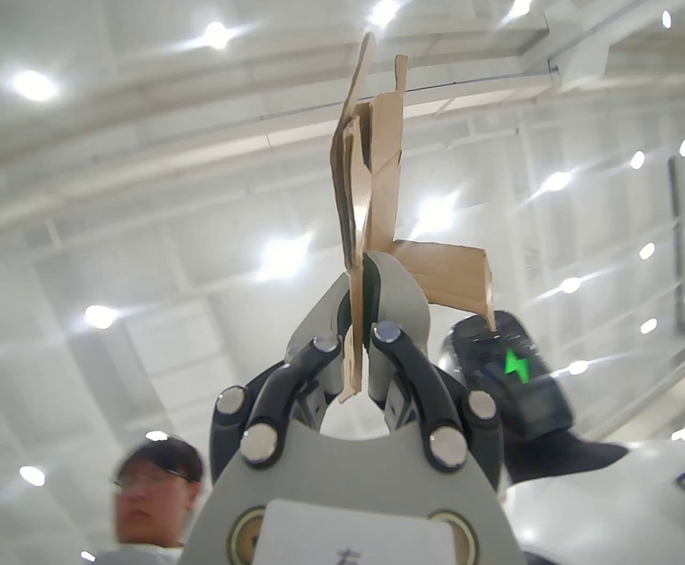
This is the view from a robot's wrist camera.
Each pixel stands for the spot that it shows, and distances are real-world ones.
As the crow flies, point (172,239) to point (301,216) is 191 cm.
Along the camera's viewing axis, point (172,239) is 361 cm out.
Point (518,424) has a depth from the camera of 38 cm.
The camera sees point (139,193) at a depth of 346 cm.
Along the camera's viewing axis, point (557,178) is 414 cm out.
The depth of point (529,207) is 422 cm.
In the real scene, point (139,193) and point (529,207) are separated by 598 cm, point to point.
